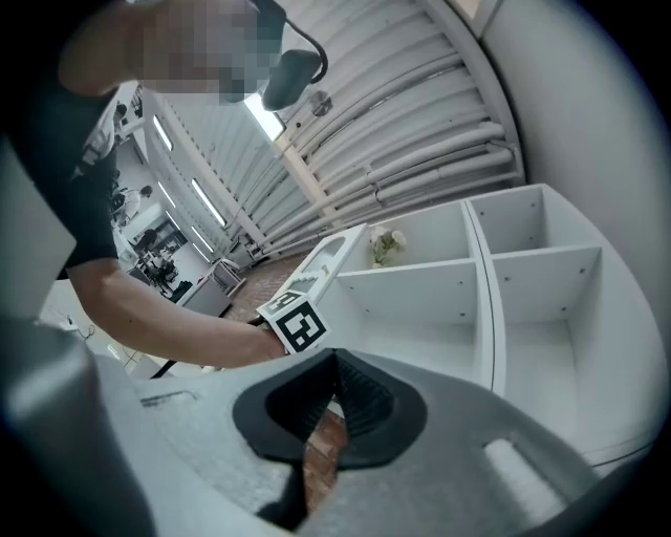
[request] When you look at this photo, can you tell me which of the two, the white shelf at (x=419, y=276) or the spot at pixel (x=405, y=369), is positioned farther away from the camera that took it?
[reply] the white shelf at (x=419, y=276)
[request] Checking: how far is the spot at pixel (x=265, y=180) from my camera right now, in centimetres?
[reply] About 228.6 cm from the camera.
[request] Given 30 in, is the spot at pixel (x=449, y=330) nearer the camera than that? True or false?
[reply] true
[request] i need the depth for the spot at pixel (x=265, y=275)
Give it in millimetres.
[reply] Approximately 2624 mm.
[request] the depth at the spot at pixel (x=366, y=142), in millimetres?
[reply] Close to 1339 mm.
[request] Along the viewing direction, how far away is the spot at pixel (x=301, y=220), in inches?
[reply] Depth: 77.0 in.
